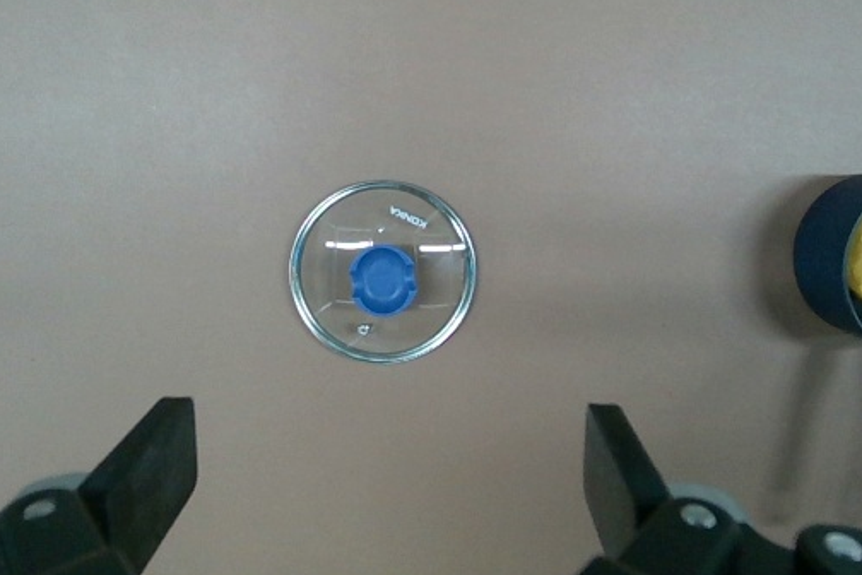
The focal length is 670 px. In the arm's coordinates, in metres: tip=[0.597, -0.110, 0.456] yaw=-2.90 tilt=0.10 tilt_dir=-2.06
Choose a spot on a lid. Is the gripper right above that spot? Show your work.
Lid: pixel (383, 260)
Where the gripper would land: (389, 258)
Offset right in the picture: about -0.004 m
Offset up in the picture: about -0.001 m
Picture right, in the arm's axes = (cos(yaw), sin(yaw)) = (cos(-2.90), sin(-2.90)) = (-0.971, -0.239)
Picture up, in the arm's axes = (-sin(yaw), cos(yaw)) = (0.239, -0.971)
Move = offset right * picture right + offset up * picture up = -0.004 * (-0.971, -0.239) + (-0.001) * (0.239, -0.971) = (0.004, 0.002) m
Goal = tip + move = (0.597, -0.110) + (0.004, 0.002) = (0.601, -0.108) m
Length of the move = sqrt(0.004^2 + 0.002^2) = 0.004 m
Lined up (within 0.02 m)? 0.004 < 0.02, so yes
